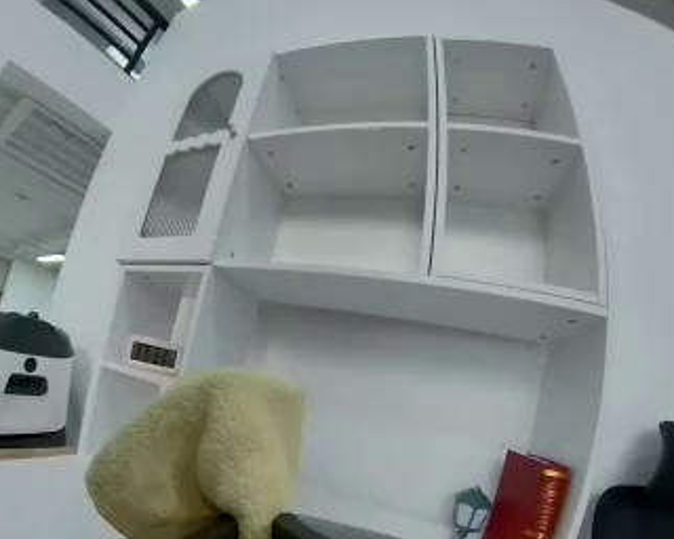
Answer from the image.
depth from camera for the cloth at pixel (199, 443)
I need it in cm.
Estimated at 9.0 centimeters.
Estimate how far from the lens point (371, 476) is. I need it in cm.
That's 62.6 centimeters.
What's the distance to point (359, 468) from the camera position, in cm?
Around 64.0 centimeters.
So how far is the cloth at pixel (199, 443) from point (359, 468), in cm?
Looks like 68.2 centimeters.
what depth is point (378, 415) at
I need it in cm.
It's about 68.2 centimeters away.
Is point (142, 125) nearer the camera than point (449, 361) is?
no
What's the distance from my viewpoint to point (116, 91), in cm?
Looks like 178.6 centimeters.
